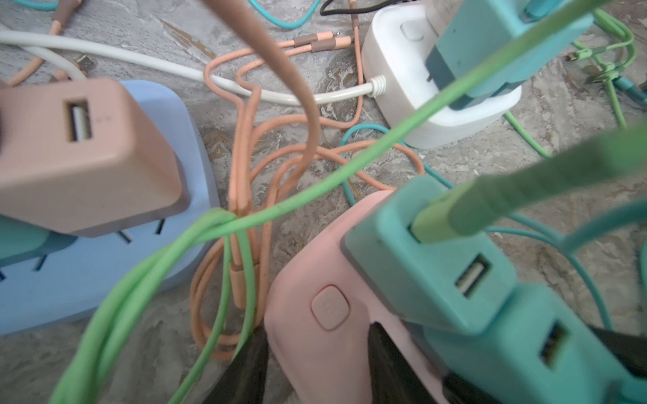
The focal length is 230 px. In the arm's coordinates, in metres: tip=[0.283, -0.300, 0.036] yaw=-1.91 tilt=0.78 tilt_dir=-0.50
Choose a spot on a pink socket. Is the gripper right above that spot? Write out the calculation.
Pink socket: at (325, 357)
Spot straight below the gripper: (315, 338)
Gap right in the picture ≈ 0.003 m
Gap up in the picture ≈ -0.006 m
Picture right, in the arm's axes = (cos(yaw), sin(yaw)) = (cos(-1.91), sin(-1.91)) = (-0.333, -0.943)
Picture up, in the arm's axes = (-sin(yaw), cos(yaw)) = (0.943, -0.333)
Move = gap right · picture right + gap up · picture up = 0.003 · (-0.333, -0.943) + (-0.006) · (0.943, -0.333) = (-0.007, -0.001) m
Goal = tip + move = (0.283, -0.300) + (-0.007, -0.001) = (0.276, -0.301) m
Distance to move = √((-0.007)² + (-0.001)²) = 0.007 m
Lined up (within 0.02 m)? 0.007 < 0.02, so yes
